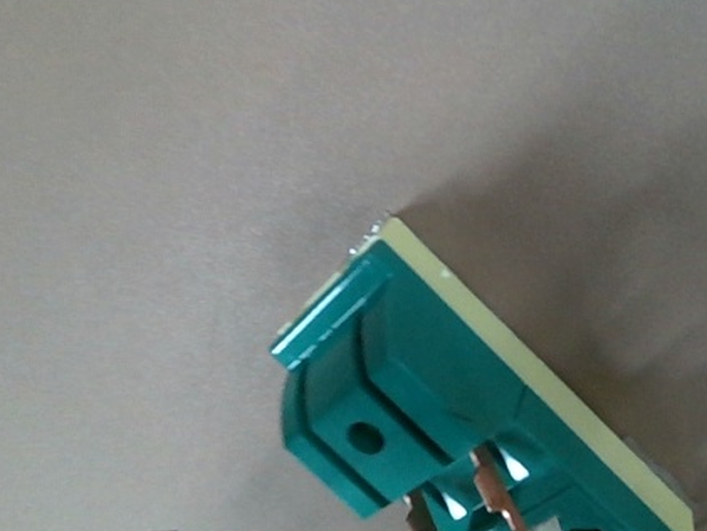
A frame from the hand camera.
[request] Does the point at (x=528, y=148) sit beyond the 6.4 cm mark from the camera?
[reply] Yes
[request] Does the point at (x=309, y=162) sit beyond the 10 cm mark from the camera?
[reply] Yes
[request] Does the point at (x=368, y=390) sit beyond the 30 cm mark from the camera?
[reply] No
